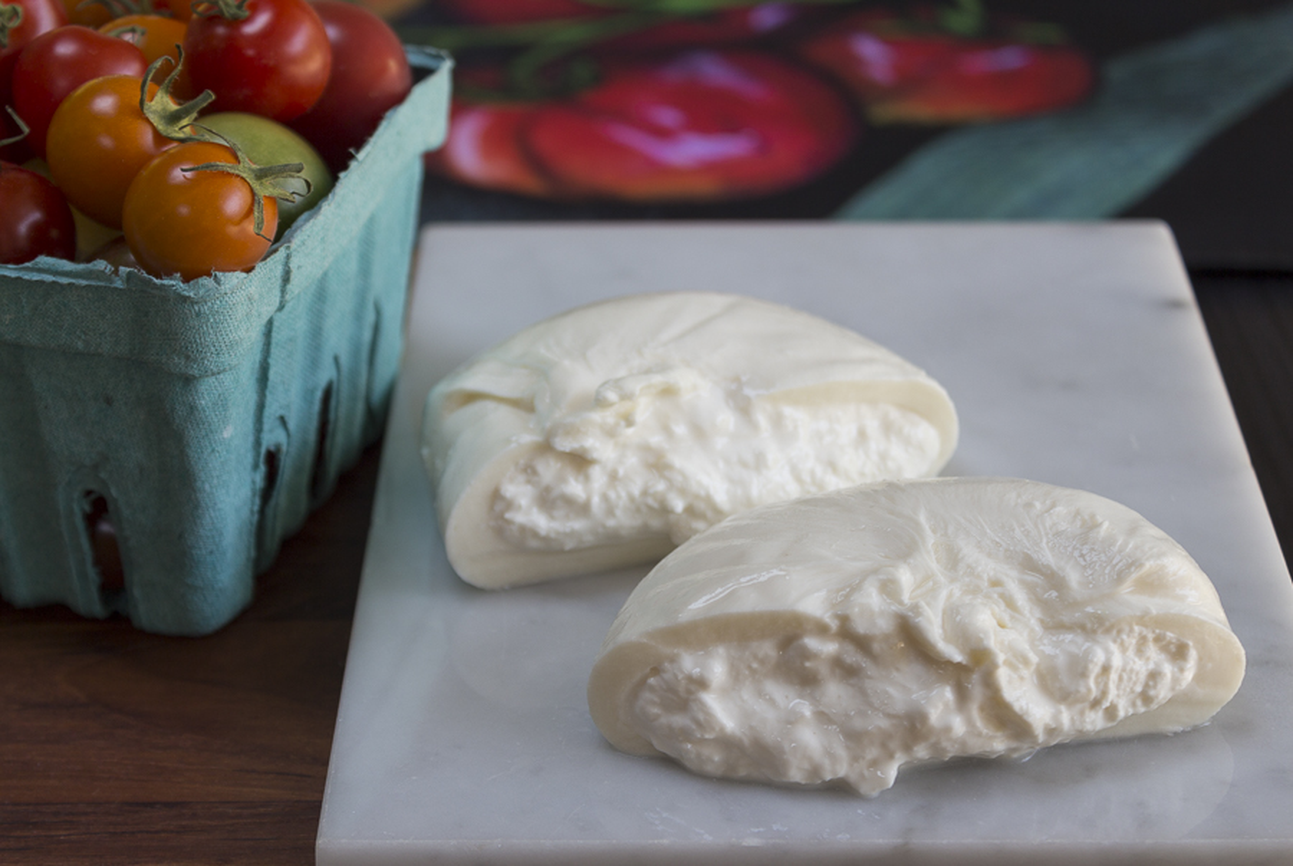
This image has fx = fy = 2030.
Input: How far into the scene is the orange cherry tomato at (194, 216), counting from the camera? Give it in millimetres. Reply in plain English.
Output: Roughly 332 mm from the viewpoint.
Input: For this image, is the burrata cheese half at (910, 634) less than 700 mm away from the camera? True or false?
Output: true
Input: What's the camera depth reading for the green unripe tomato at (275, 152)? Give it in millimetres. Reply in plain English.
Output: It's about 365 mm away.
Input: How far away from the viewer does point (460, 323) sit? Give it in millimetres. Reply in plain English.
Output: It's 450 mm away.
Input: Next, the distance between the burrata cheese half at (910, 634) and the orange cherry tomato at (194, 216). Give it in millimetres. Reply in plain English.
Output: I get 135 mm.
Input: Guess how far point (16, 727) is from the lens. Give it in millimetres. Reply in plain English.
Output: Roughly 367 mm from the viewpoint.
